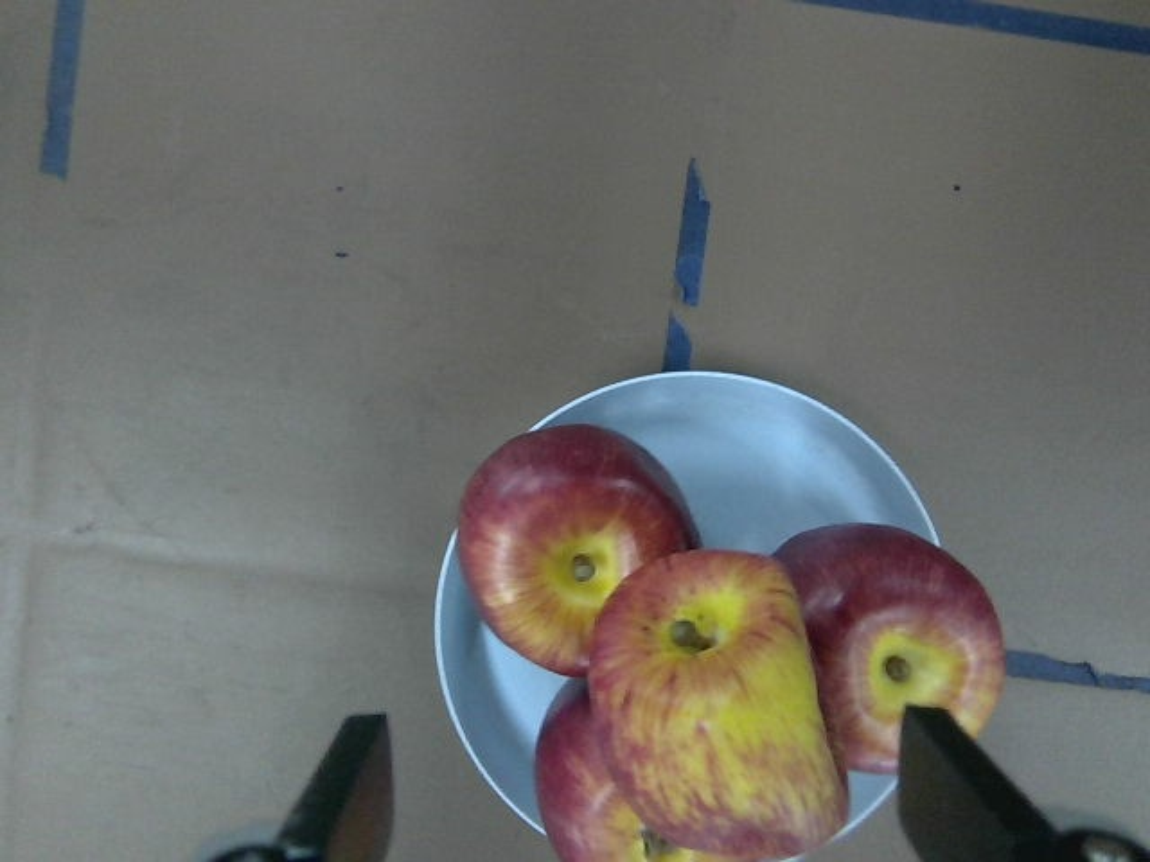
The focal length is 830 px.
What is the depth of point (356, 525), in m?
0.309
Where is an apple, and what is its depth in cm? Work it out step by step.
Pixel: (701, 677)
Endpoints: (601, 739), (815, 682)
Apparent size = √((815 − 601)² + (739 − 682)²) = 221 px
Actual size ≈ 5.2 cm
Distance from the camera = focal length × actual size / apparent size = 830 × 5.2 / 221 = 19.5 cm
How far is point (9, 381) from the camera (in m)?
0.306
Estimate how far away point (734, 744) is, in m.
0.180
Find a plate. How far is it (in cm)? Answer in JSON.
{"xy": [768, 466], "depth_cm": 30.4}
